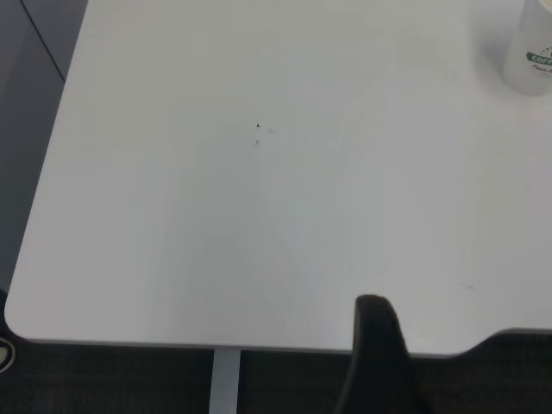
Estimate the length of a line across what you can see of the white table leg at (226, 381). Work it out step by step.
Real size ~ 6.5 cm
Opposite edges: (212, 380), (238, 382)
Size in pixels = sqrt((238 - 212)**2 + (382 - 380)**2) = 26 px
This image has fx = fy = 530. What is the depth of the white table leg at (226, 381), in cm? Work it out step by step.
Depth = focal length * real size / size in pixels = 530 * 6.5 / 26 = 132.5 cm
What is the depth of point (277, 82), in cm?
61.5
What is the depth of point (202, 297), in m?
0.502
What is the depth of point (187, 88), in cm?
61.3
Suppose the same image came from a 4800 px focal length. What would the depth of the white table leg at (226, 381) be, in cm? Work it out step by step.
Depth = focal length * real size / size in pixels = 4800 * 6.5 / 26 = 1200.0 cm
